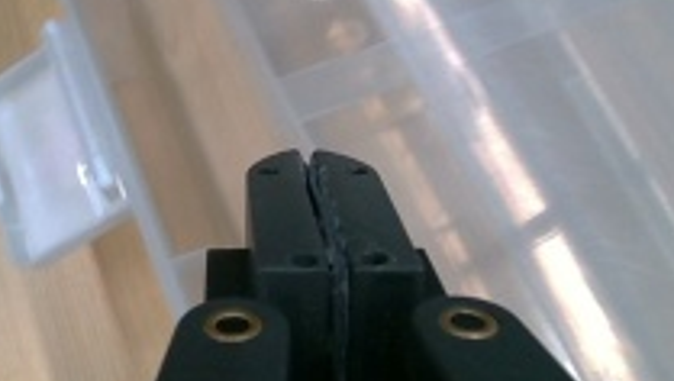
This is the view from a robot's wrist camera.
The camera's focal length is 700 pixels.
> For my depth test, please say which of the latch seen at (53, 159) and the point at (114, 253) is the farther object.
The point at (114, 253).
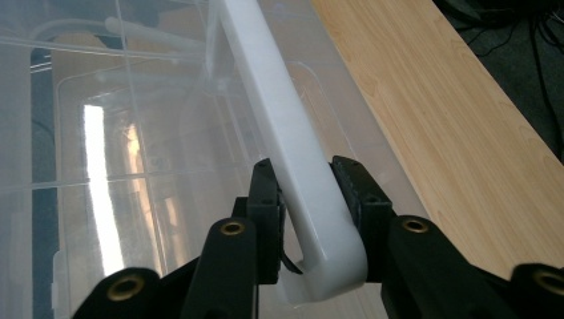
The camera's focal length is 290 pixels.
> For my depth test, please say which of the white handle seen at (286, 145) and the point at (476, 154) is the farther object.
The point at (476, 154).
